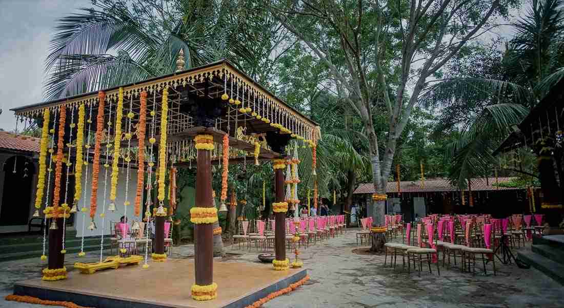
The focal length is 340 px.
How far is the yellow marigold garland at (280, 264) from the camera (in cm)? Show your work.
Edge pixels: (272, 264), (289, 264)
Actual size ~ 36.8 cm
Size in the image = 289 - 272 = 17 px
Depth = focal length * actual size / size in the image = 340 * 36.8 / 17 = 736.0 cm
